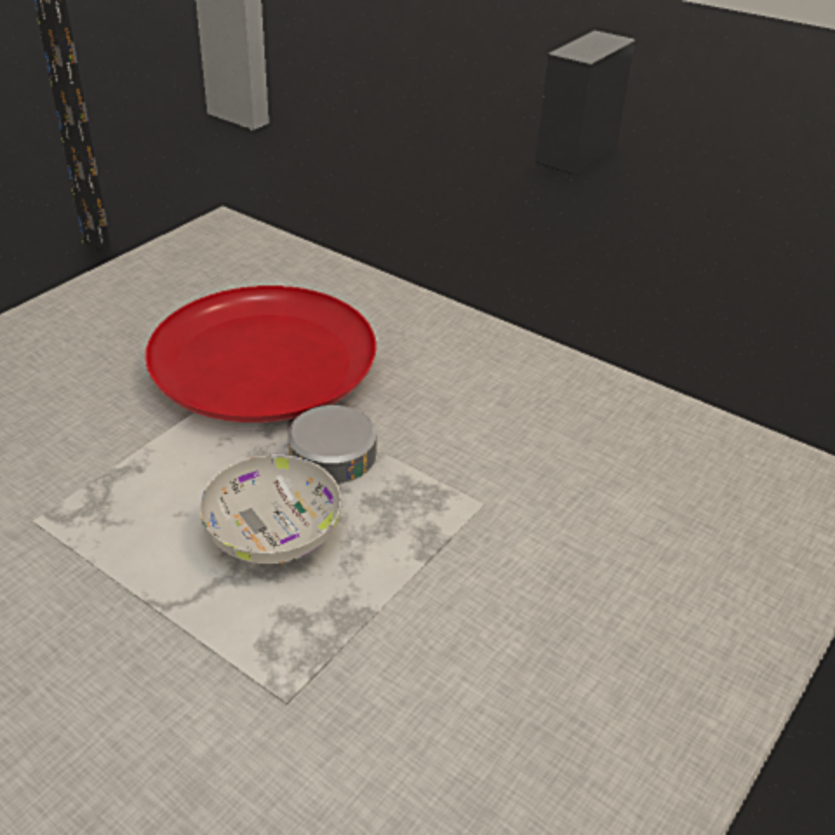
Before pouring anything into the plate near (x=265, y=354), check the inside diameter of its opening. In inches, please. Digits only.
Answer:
9.6
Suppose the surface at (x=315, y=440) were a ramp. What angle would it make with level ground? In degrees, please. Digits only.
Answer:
0
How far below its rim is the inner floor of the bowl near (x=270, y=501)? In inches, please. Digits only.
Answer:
1.3
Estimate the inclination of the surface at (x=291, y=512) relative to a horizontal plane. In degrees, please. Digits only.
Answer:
2
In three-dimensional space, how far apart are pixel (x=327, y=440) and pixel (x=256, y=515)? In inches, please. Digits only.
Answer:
3.9
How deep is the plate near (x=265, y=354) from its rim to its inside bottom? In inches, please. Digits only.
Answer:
0.9
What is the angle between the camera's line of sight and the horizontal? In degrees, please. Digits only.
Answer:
39
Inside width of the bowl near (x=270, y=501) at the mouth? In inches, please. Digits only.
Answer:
4.8
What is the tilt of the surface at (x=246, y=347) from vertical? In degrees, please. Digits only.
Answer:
90
